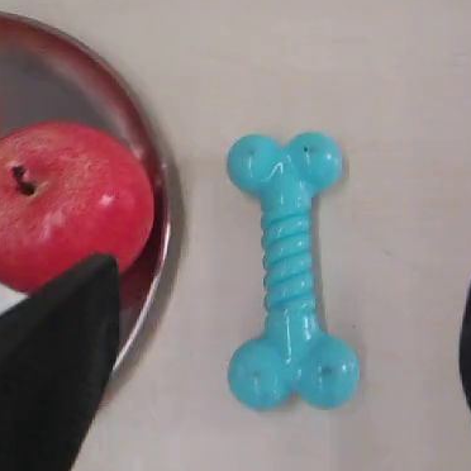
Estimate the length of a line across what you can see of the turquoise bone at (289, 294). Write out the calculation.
Actual size ≈ 12.2 cm
Opposite edges: (284, 144), (294, 396)
Size in pixels = √((294 − 284)² + (396 − 144)²) = 252 px
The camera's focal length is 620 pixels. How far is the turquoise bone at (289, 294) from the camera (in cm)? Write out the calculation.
Distance from the camera = focal length × actual size ÷ size in pixels = 620 × 12.2 ÷ 252 = 30.0 cm
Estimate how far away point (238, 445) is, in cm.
29.7
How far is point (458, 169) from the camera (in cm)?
34.1
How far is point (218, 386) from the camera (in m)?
0.307
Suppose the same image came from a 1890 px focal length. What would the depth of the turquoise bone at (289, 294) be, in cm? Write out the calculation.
Distance from the camera = focal length × actual size ÷ size in pixels = 1890 × 12.2 ÷ 252 = 91.5 cm
